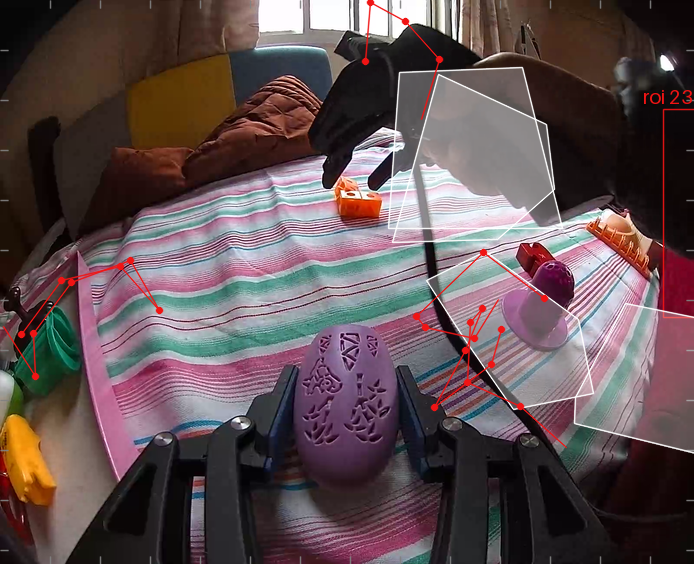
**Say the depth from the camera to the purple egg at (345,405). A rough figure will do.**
~9 cm

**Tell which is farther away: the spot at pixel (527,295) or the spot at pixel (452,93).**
The spot at pixel (527,295)

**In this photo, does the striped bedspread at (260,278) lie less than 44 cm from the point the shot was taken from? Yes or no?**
Yes

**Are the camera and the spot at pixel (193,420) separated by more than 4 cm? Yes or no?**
Yes

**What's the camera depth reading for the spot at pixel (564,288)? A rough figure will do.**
~12 cm

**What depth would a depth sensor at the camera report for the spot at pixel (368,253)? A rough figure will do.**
~20 cm

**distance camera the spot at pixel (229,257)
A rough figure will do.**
~20 cm

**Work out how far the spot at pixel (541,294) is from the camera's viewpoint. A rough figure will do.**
~13 cm

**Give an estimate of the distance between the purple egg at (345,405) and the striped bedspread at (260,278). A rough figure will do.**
~12 cm

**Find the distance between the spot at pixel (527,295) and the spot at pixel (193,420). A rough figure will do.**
~20 cm

